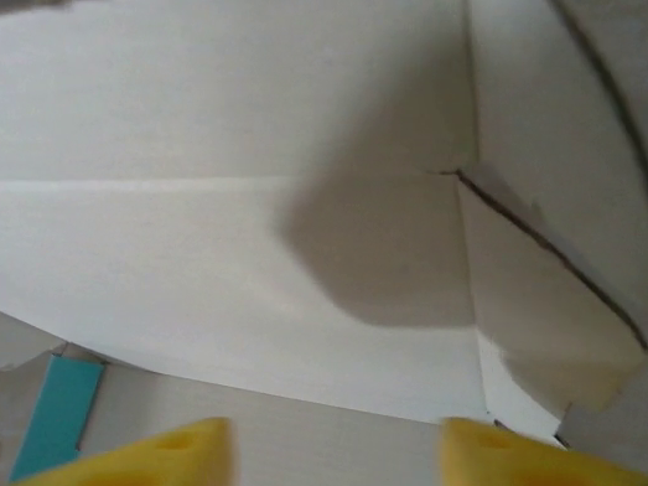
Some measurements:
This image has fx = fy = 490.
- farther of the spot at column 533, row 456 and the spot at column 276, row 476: The spot at column 276, row 476
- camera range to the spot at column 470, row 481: 7.5 cm
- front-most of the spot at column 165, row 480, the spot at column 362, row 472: The spot at column 165, row 480
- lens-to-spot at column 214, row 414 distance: 23.6 cm
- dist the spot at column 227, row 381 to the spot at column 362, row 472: 7.4 cm
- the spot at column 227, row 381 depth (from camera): 22.8 cm
